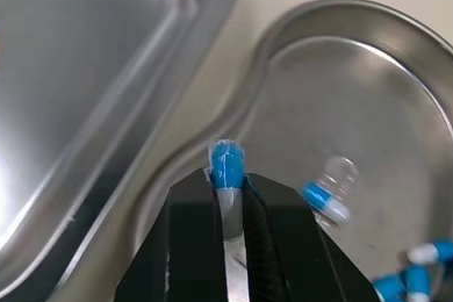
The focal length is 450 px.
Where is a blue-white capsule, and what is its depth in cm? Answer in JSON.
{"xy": [316, 195], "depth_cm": 18.5}
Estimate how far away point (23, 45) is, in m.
0.200
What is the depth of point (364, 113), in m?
0.213
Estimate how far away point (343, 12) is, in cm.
21.2
